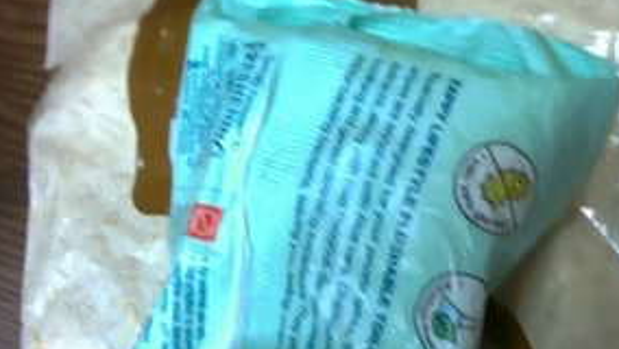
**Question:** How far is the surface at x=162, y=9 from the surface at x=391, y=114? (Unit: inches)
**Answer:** 3.3 inches

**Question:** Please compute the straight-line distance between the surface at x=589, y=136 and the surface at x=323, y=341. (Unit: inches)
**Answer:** 2.0 inches

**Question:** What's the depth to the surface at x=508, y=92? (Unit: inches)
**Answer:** 3.8 inches

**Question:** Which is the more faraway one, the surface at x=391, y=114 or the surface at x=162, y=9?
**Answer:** the surface at x=162, y=9

